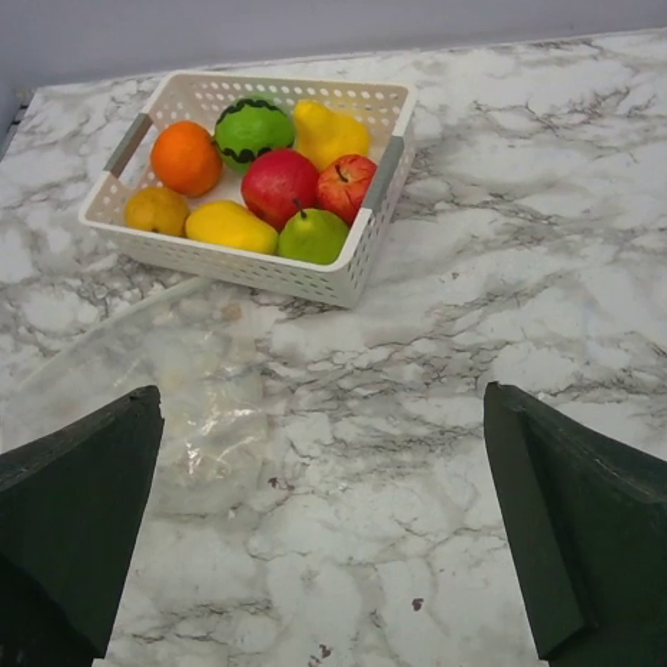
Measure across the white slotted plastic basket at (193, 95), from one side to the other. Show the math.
Real span ≈ 21.5 cm
Endpoints: (225, 279), (270, 78)
Span in the image = √((270 - 225)² + (279 - 78)²) = 206 px
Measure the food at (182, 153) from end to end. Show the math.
Real span ≈ 7.4 cm
Endpoints: (163, 130), (210, 188)
Span in the image = √((210 - 163)² + (188 - 130)²) = 75 px
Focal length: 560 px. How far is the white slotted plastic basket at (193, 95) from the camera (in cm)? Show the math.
Distance from the camera = focal length × real span / span in the image = 560 × 21.5 / 206 = 58.4 cm
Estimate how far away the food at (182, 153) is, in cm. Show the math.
Distance from the camera = focal length × real span / span in the image = 560 × 7.4 / 75 = 55.3 cm
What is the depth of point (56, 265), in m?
0.662
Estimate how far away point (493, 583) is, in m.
0.408
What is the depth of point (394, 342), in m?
0.505
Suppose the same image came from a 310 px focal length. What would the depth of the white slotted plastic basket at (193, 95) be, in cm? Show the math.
Distance from the camera = focal length × real span / span in the image = 310 × 21.5 / 206 = 32.4 cm
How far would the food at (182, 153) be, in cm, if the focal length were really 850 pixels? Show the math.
Distance from the camera = focal length × real span / span in the image = 850 × 7.4 / 75 = 83.9 cm
